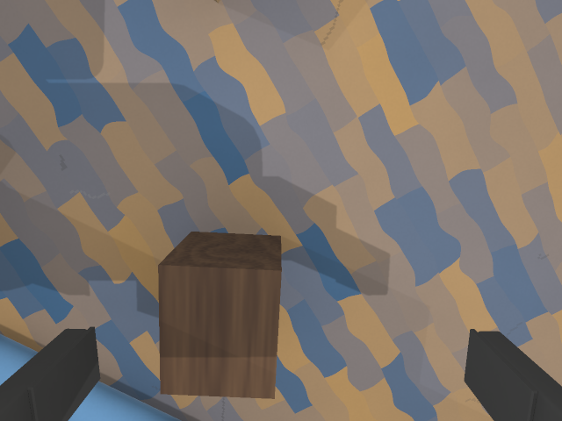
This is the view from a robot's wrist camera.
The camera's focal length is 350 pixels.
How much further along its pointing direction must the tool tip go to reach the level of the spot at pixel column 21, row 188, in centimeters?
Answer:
That'd be 3.4cm.
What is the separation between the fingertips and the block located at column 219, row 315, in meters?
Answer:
About 0.019m from the block located at column 219, row 315.
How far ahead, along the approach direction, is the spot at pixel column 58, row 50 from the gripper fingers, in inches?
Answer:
Roughly 1.4in ahead of the tips.
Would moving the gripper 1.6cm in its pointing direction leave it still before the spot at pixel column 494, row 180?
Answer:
yes
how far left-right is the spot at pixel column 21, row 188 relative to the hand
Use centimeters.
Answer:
Estimate: 8.8cm left.
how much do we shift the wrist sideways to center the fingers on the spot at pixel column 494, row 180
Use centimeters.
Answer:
For the spot at pixel column 494, row 180: 7.2cm right.
